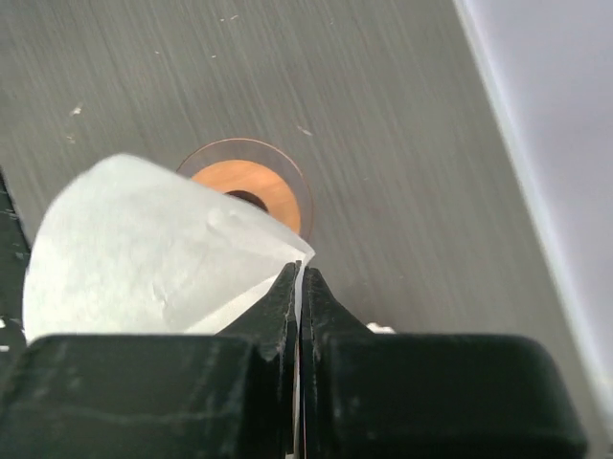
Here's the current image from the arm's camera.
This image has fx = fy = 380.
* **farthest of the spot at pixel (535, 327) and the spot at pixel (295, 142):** The spot at pixel (535, 327).
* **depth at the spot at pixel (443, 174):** 58.9 cm.
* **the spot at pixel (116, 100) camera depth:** 47.4 cm.
